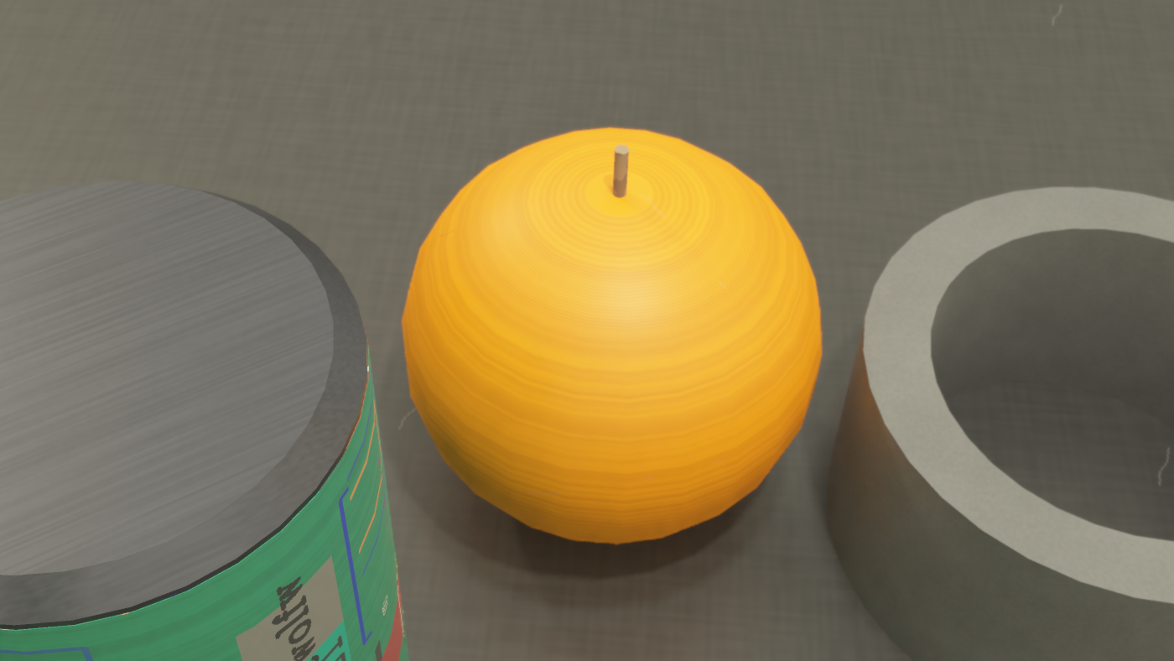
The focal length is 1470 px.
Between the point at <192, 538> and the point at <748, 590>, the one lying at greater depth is the point at <748, 590>.
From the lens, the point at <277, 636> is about 7.5in away.
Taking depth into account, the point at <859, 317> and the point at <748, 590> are 3.2in apart.
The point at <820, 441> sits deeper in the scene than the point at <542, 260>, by 2.6in.
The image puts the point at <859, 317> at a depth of 13.6in.
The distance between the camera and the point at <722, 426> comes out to 10.1in.
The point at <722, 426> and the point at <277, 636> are 3.8in apart.
